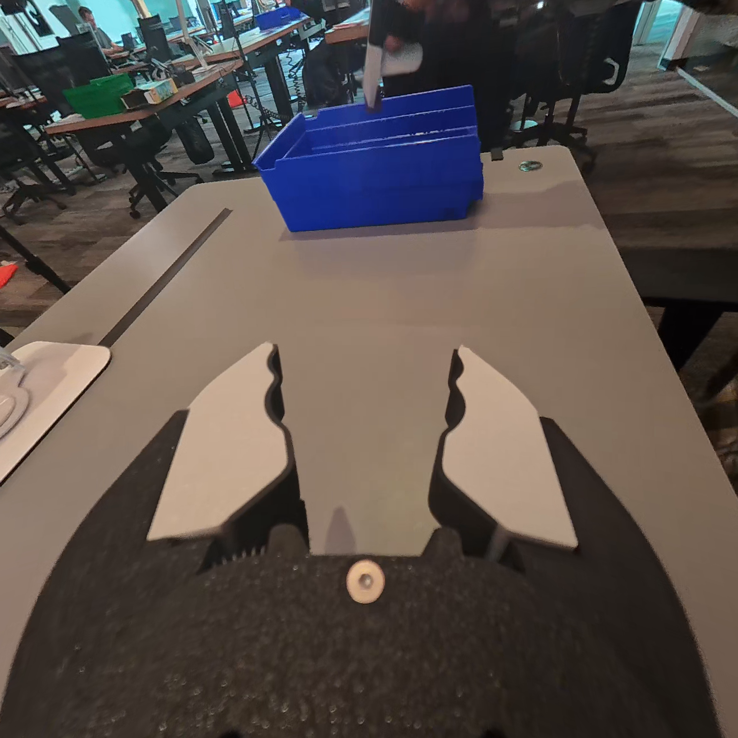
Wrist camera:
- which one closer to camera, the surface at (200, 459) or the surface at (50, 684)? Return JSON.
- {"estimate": "surface at (50, 684)"}
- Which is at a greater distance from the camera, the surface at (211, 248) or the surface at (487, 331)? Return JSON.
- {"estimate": "surface at (211, 248)"}
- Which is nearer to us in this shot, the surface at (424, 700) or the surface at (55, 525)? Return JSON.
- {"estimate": "surface at (424, 700)"}
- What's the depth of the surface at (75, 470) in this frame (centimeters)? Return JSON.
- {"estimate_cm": 27.8}
